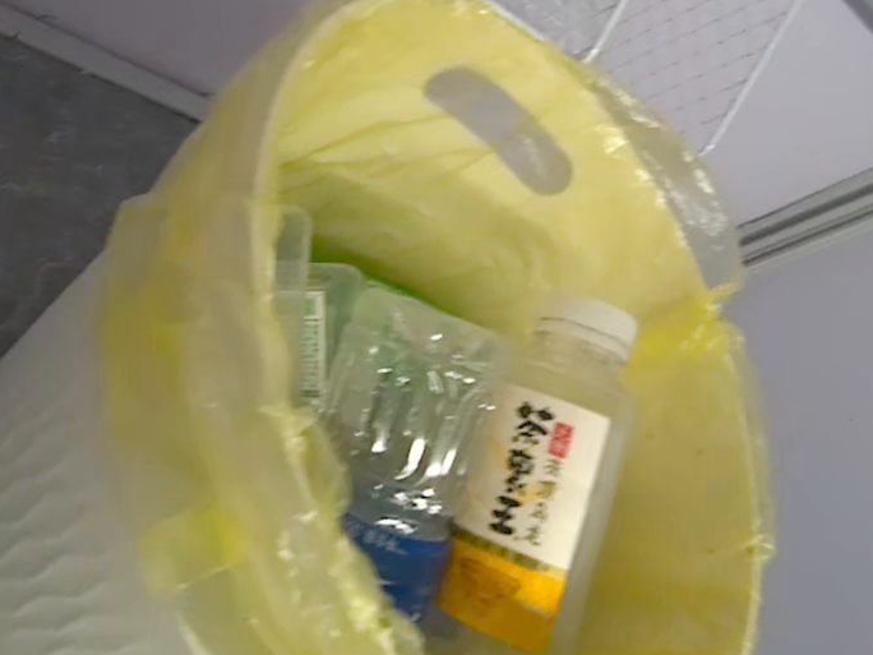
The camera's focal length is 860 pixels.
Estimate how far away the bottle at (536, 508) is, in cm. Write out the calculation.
Physical size: about 5.3 cm
Edges: (465, 491), (605, 525)
Size in the image = sqrt((605 - 465)^2 + (525 - 491)^2) = 144 px
Depth = focal length * physical size / size in the image = 860 * 5.3 / 144 = 31.7 cm
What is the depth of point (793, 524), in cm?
78.8
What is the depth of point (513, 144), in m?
0.407
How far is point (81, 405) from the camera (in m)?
0.291
